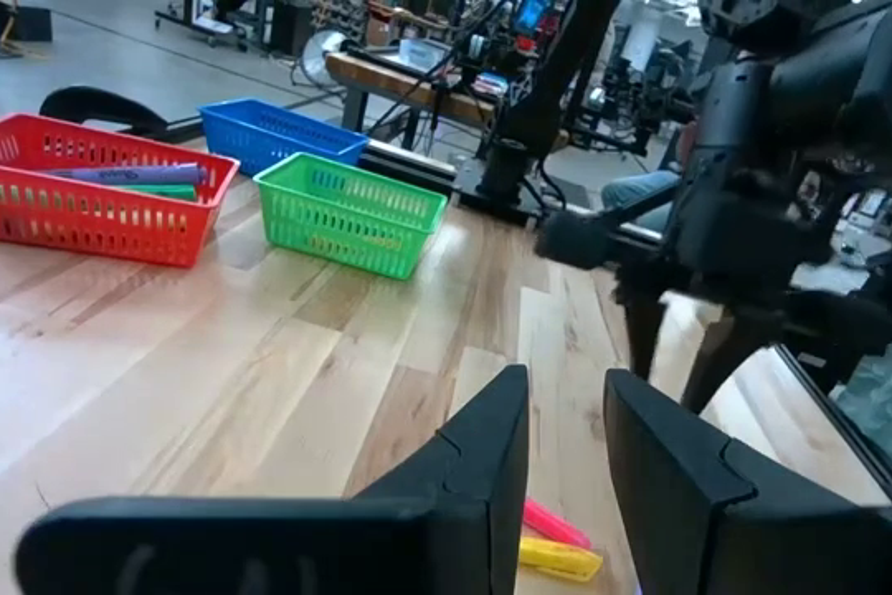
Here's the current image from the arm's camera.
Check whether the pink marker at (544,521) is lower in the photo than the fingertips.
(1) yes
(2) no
(1) yes
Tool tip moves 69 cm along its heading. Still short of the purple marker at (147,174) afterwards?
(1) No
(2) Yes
(1) No
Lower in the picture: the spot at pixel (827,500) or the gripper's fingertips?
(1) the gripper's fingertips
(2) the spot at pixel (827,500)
(2) the spot at pixel (827,500)
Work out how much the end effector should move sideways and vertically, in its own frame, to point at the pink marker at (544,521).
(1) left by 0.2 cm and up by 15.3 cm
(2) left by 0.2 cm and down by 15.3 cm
(2) left by 0.2 cm and down by 15.3 cm
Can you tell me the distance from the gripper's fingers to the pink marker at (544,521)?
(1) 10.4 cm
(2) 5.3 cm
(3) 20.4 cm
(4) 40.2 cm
(3) 20.4 cm
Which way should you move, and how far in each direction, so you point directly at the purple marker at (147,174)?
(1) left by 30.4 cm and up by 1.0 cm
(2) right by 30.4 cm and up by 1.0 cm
(1) left by 30.4 cm and up by 1.0 cm
